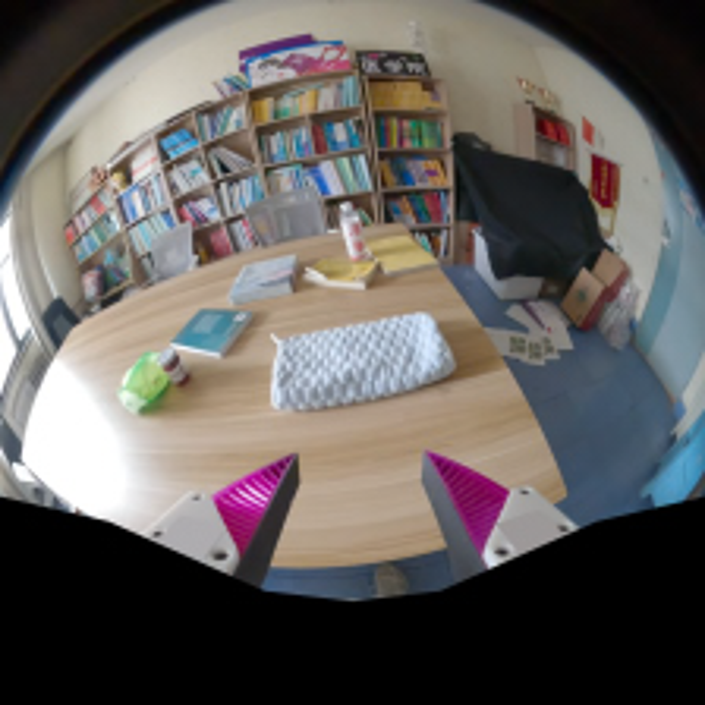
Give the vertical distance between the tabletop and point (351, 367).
~40 millimetres

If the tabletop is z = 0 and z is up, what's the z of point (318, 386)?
~42 millimetres

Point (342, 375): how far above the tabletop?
~43 millimetres

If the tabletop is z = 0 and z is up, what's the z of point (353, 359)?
~37 millimetres

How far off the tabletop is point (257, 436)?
~0 millimetres

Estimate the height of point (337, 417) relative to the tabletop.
~0 millimetres

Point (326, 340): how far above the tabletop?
~35 millimetres

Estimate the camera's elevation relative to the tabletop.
~416 millimetres

